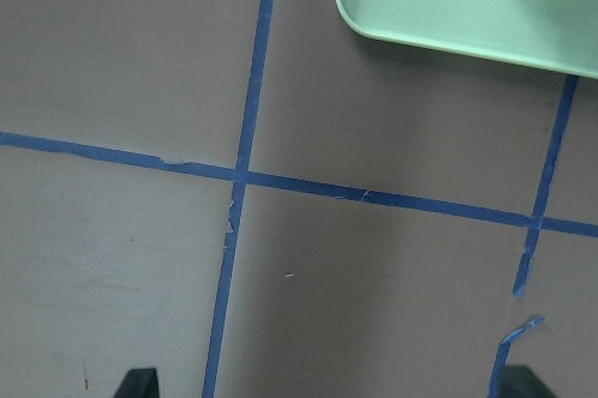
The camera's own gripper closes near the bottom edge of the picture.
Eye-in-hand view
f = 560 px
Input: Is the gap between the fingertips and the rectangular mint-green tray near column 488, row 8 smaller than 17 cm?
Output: no
